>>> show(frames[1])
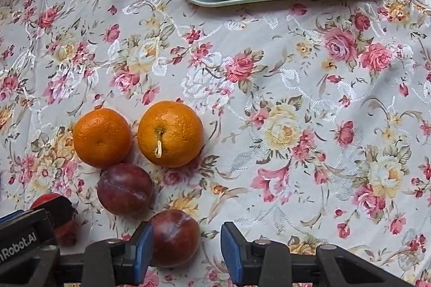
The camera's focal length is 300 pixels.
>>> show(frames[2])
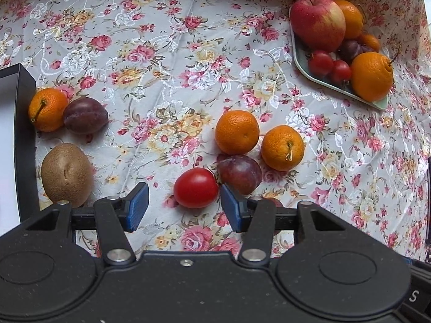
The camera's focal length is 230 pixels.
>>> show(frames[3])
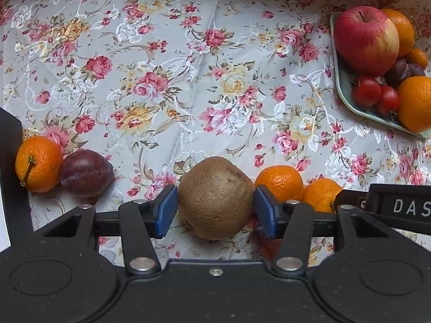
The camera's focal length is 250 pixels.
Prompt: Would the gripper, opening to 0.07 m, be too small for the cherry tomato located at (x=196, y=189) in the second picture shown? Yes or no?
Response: No.

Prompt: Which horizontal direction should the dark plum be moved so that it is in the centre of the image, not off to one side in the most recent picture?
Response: Right.

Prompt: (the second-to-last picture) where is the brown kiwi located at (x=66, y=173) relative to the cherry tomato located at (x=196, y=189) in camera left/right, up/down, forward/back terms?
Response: Left by 0.093 m, up by 0.015 m and back by 0.029 m.

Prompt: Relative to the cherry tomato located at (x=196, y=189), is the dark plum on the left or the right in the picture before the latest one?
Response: Left.

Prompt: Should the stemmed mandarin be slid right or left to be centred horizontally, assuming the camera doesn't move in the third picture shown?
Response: Right.

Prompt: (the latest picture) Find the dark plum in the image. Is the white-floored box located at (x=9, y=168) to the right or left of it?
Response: Left.

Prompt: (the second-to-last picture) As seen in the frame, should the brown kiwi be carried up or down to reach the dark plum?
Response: Up.

